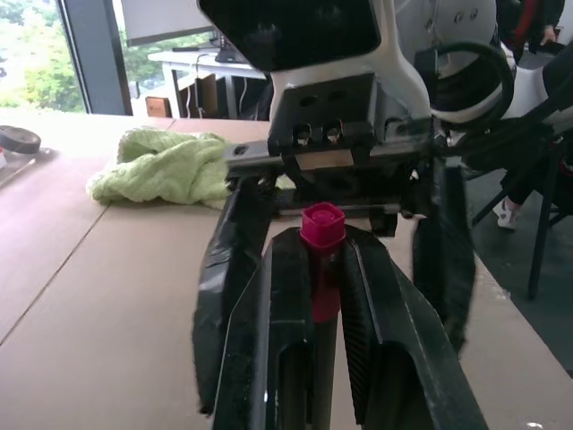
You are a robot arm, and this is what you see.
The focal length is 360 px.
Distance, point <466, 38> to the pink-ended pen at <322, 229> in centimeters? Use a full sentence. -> The real-world distance between point <466, 38> and the pink-ended pen at <322, 229> is approximately 16.4 cm.
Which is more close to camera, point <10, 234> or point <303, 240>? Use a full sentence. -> Comparing how far point <10, 234> and point <303, 240> are from the camera, the nearer is point <303, 240>.
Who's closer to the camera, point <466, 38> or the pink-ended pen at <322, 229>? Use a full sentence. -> Of the two, point <466, 38> and the pink-ended pen at <322, 229>, the one nearest the camera is the pink-ended pen at <322, 229>.
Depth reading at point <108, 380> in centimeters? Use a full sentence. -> In this image, the depth of point <108, 380> is roughly 21.9 cm.
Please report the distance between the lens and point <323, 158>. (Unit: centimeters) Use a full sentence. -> Judging by eye, point <323, 158> is 11.3 cm from the camera.
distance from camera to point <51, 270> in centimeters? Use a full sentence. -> Seen from the camera, point <51, 270> lies at a depth of 30.0 cm.
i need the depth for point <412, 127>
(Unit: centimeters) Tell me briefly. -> Point <412, 127> appears at a camera distance of 11.5 cm.
